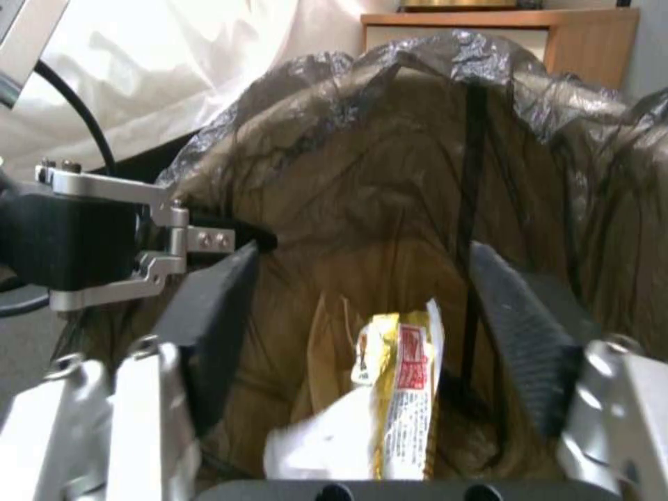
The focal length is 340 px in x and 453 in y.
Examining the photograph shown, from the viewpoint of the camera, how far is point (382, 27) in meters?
0.640

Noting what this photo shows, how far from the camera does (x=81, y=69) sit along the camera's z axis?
397 mm

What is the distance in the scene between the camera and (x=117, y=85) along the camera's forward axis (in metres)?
0.427

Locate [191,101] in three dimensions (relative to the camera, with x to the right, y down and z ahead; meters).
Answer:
(-0.206, -0.162, 0.486)

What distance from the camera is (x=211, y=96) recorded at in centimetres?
49.5

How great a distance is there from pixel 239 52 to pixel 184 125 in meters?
0.116

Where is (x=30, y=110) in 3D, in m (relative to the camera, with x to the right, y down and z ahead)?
(-0.350, -0.122, 0.387)

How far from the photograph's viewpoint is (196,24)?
1.476 feet

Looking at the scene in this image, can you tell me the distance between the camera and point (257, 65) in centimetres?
50.5

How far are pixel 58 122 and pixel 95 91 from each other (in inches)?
2.00

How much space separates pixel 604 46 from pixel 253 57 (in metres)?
0.549

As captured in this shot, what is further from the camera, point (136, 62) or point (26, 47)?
point (136, 62)

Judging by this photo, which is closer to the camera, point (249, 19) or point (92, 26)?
point (92, 26)

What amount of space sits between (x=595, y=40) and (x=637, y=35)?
0.188 m

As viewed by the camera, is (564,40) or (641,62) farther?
(641,62)

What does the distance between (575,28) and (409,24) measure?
25.0cm

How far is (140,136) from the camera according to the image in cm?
47.7

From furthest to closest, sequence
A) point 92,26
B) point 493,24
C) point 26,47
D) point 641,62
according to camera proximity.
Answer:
1. point 641,62
2. point 493,24
3. point 92,26
4. point 26,47

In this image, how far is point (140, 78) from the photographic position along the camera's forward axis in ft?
1.444

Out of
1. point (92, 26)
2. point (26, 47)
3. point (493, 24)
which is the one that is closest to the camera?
point (26, 47)

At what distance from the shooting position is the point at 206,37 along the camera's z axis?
46.2 centimetres

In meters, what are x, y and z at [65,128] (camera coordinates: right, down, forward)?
(-0.333, -0.115, 0.416)

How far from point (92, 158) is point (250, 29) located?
257mm
